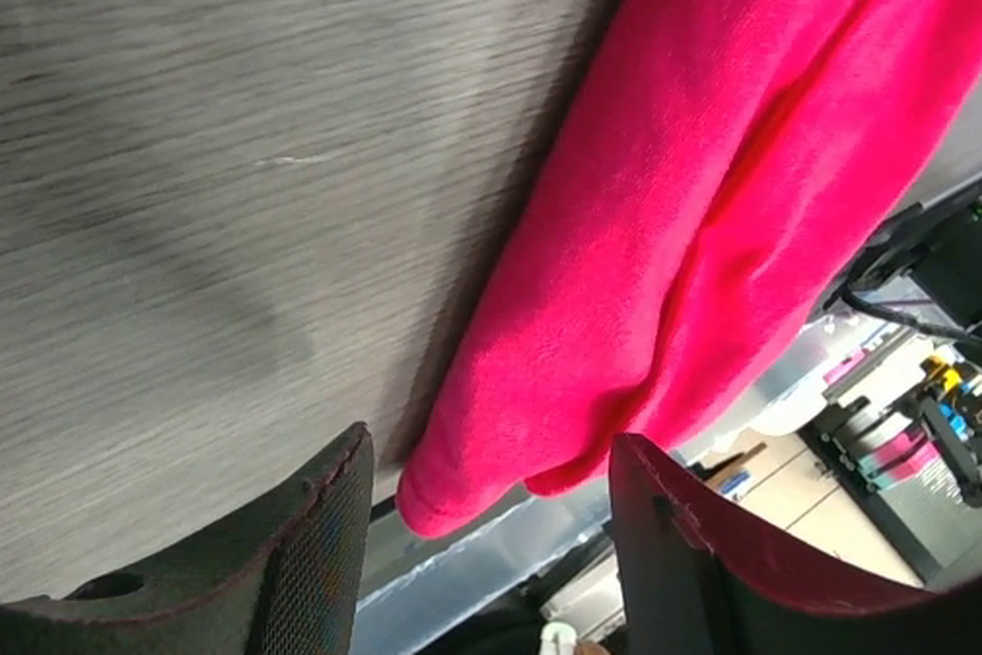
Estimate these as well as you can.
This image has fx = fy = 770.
[request] Would you say the red cloth at (811,18) is left or right of the gripper?
[reply] Should be right.
[request] Tell me the along-axis distance from the gripper's tips to the red cloth at (811,18). Give it in centimetres.
[reply] The red cloth at (811,18) is 3.9 cm ahead.
